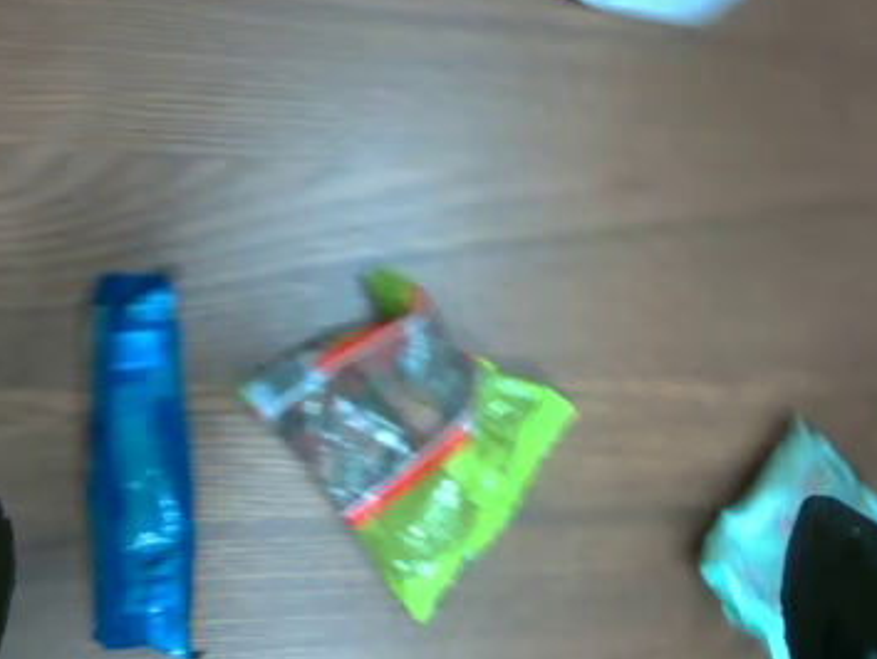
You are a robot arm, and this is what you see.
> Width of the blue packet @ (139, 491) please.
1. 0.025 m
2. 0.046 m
2. 0.046 m
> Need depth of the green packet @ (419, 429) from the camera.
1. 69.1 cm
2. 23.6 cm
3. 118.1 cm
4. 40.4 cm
4. 40.4 cm
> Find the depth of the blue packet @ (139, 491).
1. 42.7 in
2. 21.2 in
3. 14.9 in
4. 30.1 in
3. 14.9 in
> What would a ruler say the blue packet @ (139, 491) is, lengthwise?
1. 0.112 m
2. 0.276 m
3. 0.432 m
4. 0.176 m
4. 0.176 m
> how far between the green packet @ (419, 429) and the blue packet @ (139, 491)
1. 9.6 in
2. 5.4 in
2. 5.4 in
